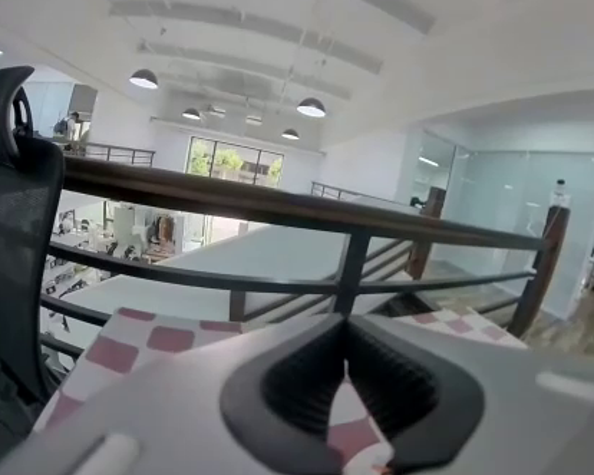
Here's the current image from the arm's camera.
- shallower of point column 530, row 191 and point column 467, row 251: point column 530, row 191
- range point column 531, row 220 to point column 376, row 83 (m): 3.75
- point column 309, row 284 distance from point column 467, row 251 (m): 3.89
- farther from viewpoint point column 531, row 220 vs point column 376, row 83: point column 376, row 83
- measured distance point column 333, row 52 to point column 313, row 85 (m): 1.21
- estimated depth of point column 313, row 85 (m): 4.20
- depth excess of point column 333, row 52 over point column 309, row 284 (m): 2.47
